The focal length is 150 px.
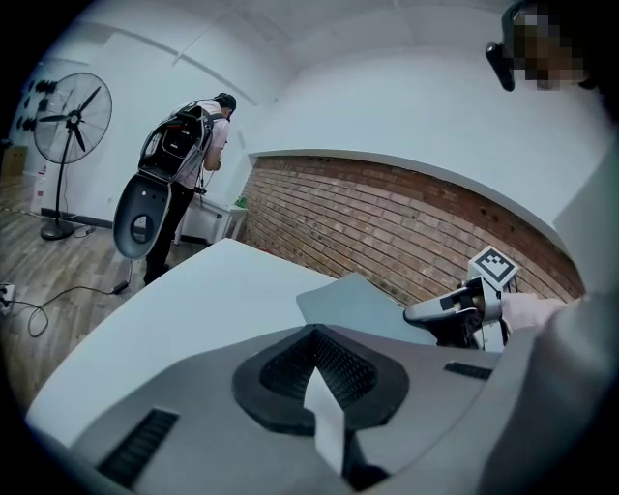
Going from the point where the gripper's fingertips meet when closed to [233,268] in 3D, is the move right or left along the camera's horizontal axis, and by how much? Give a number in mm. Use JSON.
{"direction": "left", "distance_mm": 186}

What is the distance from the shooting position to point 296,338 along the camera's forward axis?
8.8cm

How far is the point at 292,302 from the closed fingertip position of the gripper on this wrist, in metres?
0.20

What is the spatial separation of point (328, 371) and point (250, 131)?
7.815 ft

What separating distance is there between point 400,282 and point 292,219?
2.916ft

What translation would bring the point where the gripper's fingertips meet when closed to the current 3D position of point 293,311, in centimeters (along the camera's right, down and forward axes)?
(-4.3, 6.6, 15.4)

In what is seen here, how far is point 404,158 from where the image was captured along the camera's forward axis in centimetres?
60.2

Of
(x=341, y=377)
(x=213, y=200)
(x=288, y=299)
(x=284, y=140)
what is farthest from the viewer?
(x=284, y=140)

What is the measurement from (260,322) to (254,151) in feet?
6.38

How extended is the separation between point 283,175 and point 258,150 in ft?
1.82

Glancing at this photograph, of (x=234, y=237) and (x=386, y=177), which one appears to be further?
(x=234, y=237)

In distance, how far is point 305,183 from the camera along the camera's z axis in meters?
1.15

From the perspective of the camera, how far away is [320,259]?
3.173 feet

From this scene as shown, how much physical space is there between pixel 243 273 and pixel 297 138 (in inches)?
50.23

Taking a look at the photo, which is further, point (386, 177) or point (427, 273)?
point (386, 177)

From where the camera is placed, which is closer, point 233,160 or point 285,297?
point 285,297

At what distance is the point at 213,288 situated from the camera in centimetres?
21.6

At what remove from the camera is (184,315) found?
0.14 meters

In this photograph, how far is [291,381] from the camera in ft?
0.24

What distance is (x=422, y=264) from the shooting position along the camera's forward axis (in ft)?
2.06

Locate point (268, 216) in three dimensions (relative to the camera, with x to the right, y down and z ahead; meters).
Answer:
(-0.421, -0.322, 1.367)

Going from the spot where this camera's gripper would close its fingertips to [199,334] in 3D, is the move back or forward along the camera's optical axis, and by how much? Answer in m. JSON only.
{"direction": "forward", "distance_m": 0.021}

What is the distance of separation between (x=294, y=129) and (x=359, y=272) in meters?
1.37

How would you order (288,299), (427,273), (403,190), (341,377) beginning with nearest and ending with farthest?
1. (341,377)
2. (288,299)
3. (427,273)
4. (403,190)

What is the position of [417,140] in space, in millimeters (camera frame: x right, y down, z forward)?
(552, -570, 562)

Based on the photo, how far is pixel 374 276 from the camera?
0.76 meters

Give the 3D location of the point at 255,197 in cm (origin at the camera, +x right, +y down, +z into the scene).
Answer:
(-64.2, -59.2, 156.7)
